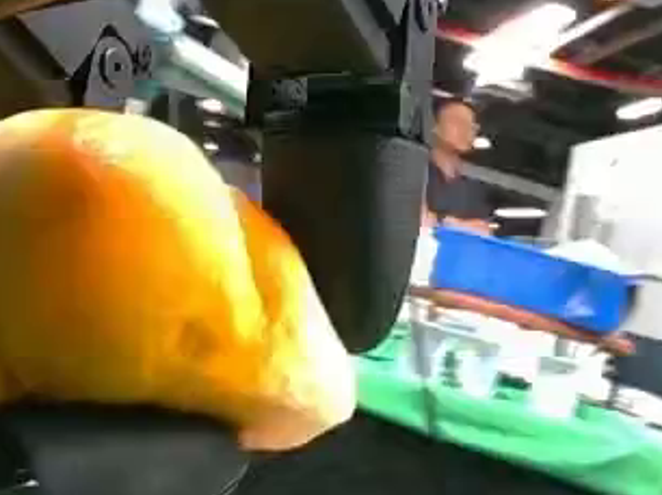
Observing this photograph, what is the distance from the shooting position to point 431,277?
1.053 meters

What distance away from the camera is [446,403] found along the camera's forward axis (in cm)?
88.2

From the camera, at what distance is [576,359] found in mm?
978

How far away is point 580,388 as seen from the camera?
973 millimetres

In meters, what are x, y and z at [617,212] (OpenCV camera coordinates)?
(0.486, -0.061, 1.456)

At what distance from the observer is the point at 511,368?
93.4 centimetres

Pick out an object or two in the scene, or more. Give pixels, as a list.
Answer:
- bread (94,258)

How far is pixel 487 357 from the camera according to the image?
0.924 meters

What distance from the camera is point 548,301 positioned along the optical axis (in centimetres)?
101.7

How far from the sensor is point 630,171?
4.783ft
